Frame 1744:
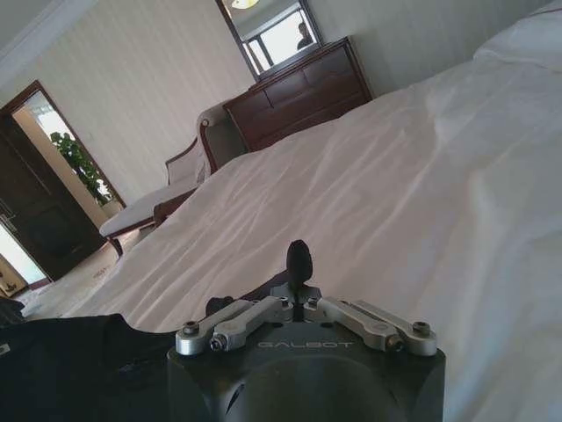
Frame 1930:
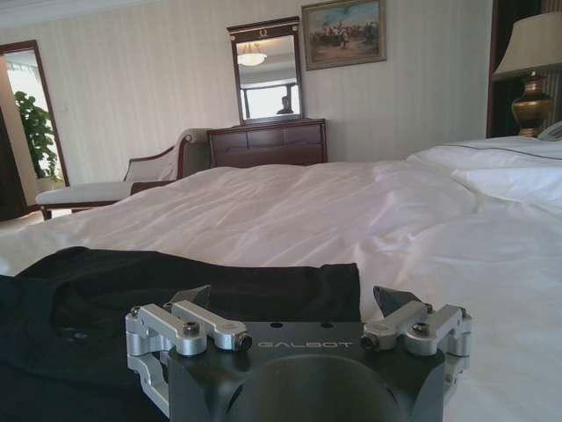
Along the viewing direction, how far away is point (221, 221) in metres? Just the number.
0.77
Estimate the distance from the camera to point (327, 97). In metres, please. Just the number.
3.58
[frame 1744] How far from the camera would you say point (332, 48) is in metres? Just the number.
2.56
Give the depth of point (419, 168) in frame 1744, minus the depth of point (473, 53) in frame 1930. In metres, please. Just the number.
-2.69
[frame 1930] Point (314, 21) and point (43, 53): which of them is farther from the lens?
point (43, 53)
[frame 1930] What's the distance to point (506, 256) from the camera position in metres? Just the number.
0.46
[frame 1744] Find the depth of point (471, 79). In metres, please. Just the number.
0.84
